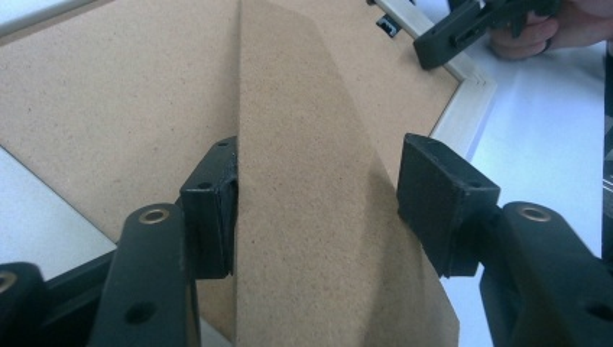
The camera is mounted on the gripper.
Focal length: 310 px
Operator: does the surface at <320, 263> sit further than 40mm away from the lens
Yes or no?
Robot: yes
Operator: depth of the thin easel stand @ <318, 188>
Give it in millimeters. Roughly is fine. Digits only.
Robot: 96
Operator: The surface at <561, 197> vs the surface at <71, 242>: how much deeper into the scene is the first? Give it in millimeters. Roughly is fine. Digits only.
Robot: 68
Operator: Please report the distance between the lens and the surface at <327, 83>. Give it in millimeters. Roughly is fine. Digits only.
Robot: 137
Operator: In three-dimensional space, how far apart are the surface at <561, 197> and the thin easel stand @ <318, 188>? Give it in millimeters. Roughly is fine. Digits only.
Robot: 189
Operator: What depth does the camera see the surface at <77, 33> at? Give it in millimeters. Roughly is fine. Digits only.
Robot: 122
Operator: Which is nearer to us in this shot, the surface at <357, 29> or the surface at <181, 58>?
Robot: surface at <181, 58>
